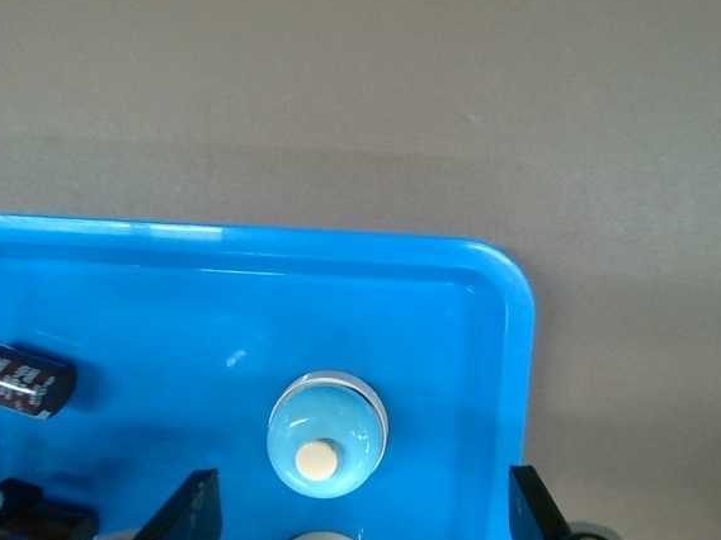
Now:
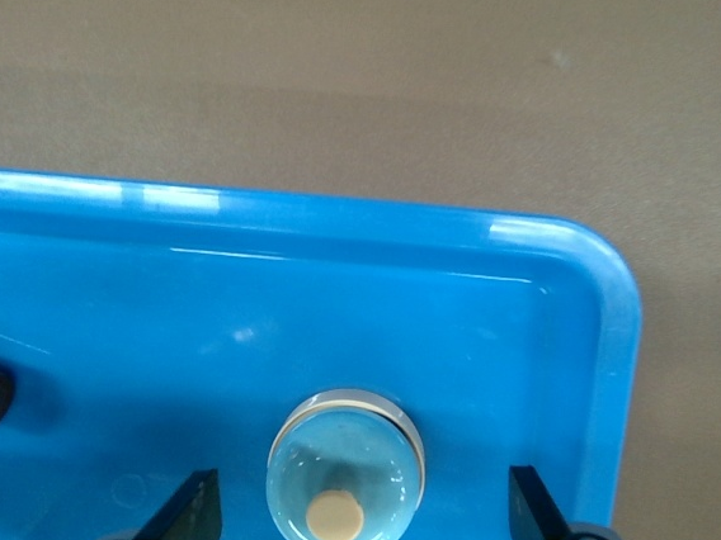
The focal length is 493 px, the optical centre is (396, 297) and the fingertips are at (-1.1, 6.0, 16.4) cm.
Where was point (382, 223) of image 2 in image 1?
[344, 248]
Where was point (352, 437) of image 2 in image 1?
[329, 405]
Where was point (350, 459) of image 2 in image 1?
[328, 420]
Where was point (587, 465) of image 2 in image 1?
[501, 422]
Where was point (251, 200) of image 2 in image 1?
[249, 233]
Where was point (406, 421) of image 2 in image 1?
[371, 392]
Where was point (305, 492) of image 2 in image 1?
[295, 445]
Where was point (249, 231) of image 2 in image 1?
[247, 255]
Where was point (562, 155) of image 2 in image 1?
[482, 189]
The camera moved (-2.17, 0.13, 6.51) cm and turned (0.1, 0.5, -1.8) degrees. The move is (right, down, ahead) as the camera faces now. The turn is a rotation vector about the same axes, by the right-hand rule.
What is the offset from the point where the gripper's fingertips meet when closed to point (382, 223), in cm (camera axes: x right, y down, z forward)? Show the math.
Match in image 1: (344, 248)
Lens distortion: small
Without the rotation = (344, 248) rotated by (-0.1, -0.5, 1.8) degrees = (341, 247)
Shift in x = 341 - 382 = -41 px
Pixels from centre = 341 - 396 = -55 px
Depth = (focal length * move right - pixels from centre * move ahead) / shift = (493 * (-2.17) - (-55) * 6.51) / (-41) = (-1069.81 - (-358.05)) / (-41) = -711.76 / (-41) = 17.4 cm
Right of the camera = (x - centre x) * depth / focal length = (382 - 396) * 17.4 / 493 = -0.5 cm
Down from the camera = (y - centre y) * depth / focal length = (223 - 297) * 17.4 / 493 = -2.6 cm
From the fingertips = (right, down, depth) - fingertips = (-0.5, -2.6, 17.4) - (-1.1, 6.0, 16.4) = (0.6, -8.6, 1.0) cm
Between the fingers? no
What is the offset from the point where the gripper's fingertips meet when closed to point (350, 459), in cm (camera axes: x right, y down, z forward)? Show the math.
Match in image 1: (328, 420)
Lens distortion: small
Without the rotation = (328, 420) rotated by (-0.1, -0.5, 1.8) degrees = (320, 419)
Shift in y = 419 - 459 = -40 px
Pixels from centre = 419 - 297 = 122 px
Depth = (focal length * move down - pixels from centre * move ahead) / shift = (493 * 0.13 - 122 * 6.51) / (-40) = (64.09 - 794.22) / (-40) = -730.13 / (-40) = 18.3 cm
Right of the camera = (x - centre x) * depth / focal length = (350 - 396) * 18.3 / 493 = -1.7 cm
Down from the camera = (y - centre y) * depth / focal length = (459 - 297) * 18.3 / 493 = 6.0 cm
From the fingertips = (right, down, depth) - fingertips = (-1.7, 6.0, 18.3) - (-1.1, 6.0, 16.4) = (-0.6, 0.0, 1.9) cm
Between the fingers? no
